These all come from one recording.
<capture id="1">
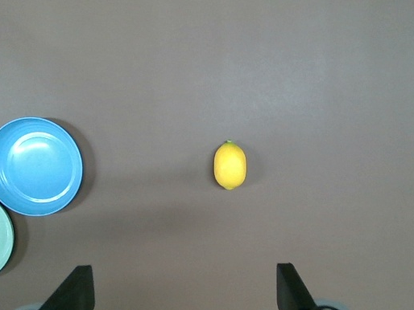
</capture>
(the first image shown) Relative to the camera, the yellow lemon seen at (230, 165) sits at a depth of 56.7 cm.
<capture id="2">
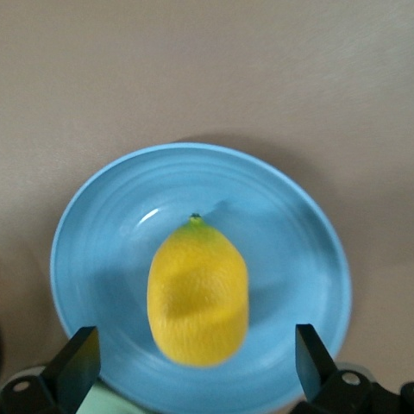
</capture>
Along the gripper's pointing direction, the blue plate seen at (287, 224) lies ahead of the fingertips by 5.3 cm.
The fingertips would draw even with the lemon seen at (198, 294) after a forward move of 1.3 cm.
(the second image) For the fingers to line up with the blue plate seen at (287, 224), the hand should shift 5.4 cm right.
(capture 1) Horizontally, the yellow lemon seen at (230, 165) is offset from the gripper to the right.
